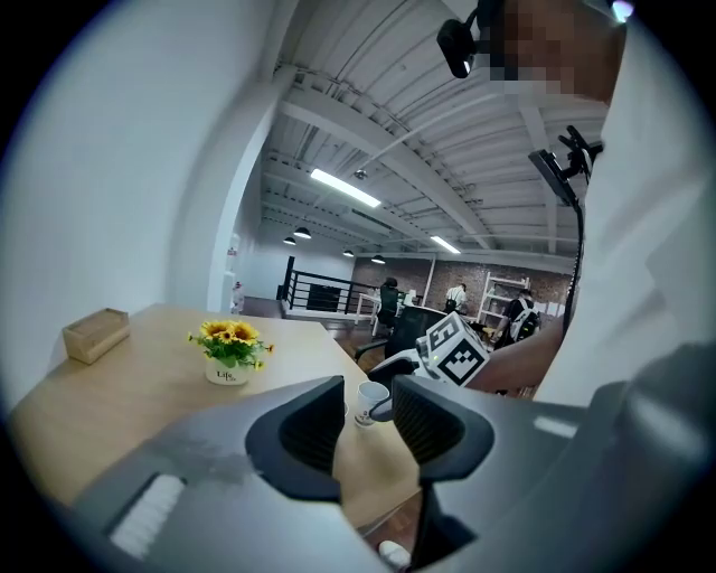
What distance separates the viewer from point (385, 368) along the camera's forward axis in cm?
30.2

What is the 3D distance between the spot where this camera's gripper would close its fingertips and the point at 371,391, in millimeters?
326

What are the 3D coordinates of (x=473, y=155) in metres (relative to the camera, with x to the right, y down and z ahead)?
(1.413, -1.700, 1.559)

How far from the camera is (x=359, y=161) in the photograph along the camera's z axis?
234.0cm

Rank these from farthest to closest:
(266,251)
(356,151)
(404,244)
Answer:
(404,244)
(266,251)
(356,151)

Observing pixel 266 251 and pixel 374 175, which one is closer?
pixel 374 175

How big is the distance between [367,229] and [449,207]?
2.749 meters

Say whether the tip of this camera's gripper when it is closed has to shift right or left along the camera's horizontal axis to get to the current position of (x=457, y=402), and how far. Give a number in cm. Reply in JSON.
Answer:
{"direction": "right", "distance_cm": 3.6}

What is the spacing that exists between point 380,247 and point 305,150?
3.407 meters

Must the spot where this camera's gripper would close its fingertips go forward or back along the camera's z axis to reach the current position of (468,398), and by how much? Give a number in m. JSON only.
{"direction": "back", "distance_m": 0.045}

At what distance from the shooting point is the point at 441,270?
181.20 inches

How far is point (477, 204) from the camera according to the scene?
2.516 metres

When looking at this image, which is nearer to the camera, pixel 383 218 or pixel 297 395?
pixel 297 395

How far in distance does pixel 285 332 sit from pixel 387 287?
240.1 cm

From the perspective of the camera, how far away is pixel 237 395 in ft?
1.067

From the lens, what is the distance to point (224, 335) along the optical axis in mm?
326

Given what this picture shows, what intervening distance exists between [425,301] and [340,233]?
320.1 cm

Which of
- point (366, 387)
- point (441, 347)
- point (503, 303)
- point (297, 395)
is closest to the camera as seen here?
point (297, 395)

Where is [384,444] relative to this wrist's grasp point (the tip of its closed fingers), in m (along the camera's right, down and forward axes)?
(0.043, 0.293, 0.187)

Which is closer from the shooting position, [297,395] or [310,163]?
[297,395]

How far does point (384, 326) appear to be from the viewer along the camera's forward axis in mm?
3349

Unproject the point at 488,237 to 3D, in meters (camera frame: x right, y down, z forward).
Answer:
(2.932, -1.204, 3.292)

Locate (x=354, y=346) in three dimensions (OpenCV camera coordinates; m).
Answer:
(-0.119, 0.918, 2.654)

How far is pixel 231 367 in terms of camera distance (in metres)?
0.319

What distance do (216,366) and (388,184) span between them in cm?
337.7

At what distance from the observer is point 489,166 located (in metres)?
1.622

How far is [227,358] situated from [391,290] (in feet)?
9.339
